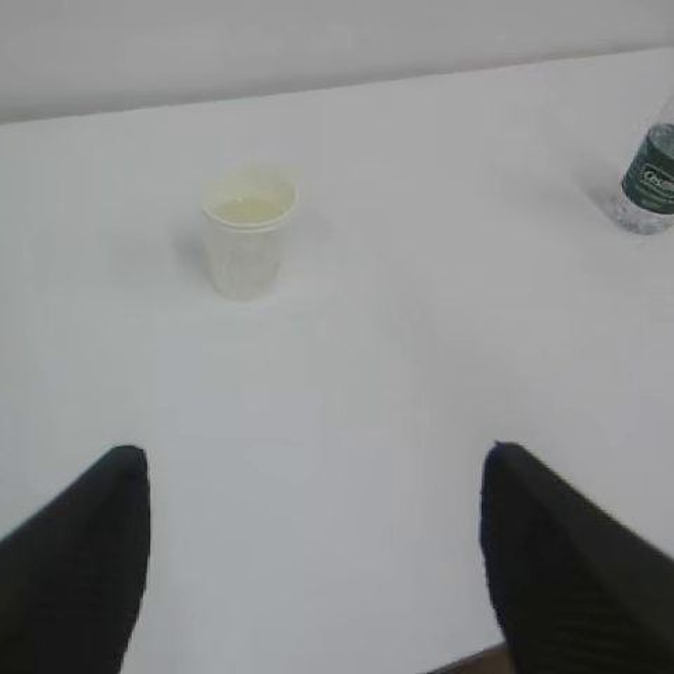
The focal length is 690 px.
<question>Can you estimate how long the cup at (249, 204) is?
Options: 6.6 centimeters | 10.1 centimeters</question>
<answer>10.1 centimeters</answer>
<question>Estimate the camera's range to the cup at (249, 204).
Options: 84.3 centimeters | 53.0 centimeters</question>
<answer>53.0 centimeters</answer>
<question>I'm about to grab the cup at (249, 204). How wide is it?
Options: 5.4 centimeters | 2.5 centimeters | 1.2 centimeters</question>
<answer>5.4 centimeters</answer>
